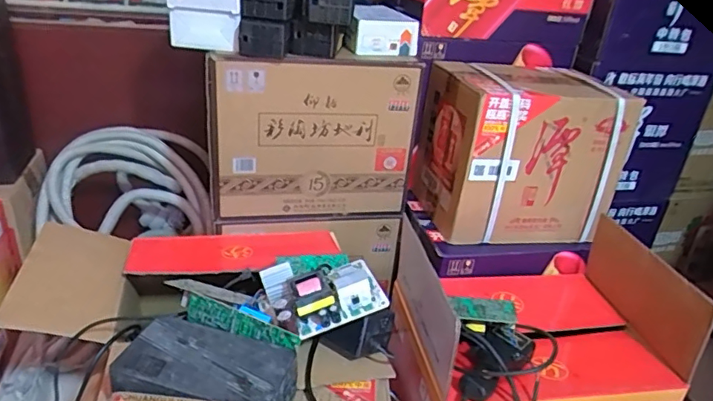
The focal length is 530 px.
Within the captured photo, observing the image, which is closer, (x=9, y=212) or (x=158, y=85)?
(x=9, y=212)

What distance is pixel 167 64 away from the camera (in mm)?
1227

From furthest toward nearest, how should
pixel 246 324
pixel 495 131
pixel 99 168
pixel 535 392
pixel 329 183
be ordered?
1. pixel 99 168
2. pixel 329 183
3. pixel 495 131
4. pixel 535 392
5. pixel 246 324

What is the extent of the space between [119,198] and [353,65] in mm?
728

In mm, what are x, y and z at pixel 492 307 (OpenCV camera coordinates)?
(202, 160, 784)

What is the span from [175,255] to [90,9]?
62.0 centimetres

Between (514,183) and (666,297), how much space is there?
29.6 cm

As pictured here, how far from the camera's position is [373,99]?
3.167ft

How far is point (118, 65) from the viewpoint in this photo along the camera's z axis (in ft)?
4.16

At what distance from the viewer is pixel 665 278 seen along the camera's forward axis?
30.91 inches

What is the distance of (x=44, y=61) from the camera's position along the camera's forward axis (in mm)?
1291

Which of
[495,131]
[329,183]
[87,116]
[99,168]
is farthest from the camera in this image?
[87,116]

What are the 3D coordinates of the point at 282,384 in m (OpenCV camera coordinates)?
(-0.084, 0.208, 0.595)

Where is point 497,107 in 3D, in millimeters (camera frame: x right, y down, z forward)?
(231, -153, 862)

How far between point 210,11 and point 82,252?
1.486ft

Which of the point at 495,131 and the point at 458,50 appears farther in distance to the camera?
the point at 458,50

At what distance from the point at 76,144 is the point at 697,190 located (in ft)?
4.98

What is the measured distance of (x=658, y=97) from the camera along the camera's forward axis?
1124mm

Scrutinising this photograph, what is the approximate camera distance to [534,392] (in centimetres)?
71.8

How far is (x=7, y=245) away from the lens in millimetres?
1077

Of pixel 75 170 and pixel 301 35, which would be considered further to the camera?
pixel 75 170

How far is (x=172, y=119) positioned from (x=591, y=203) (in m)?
0.98

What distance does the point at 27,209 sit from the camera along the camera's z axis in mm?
1130
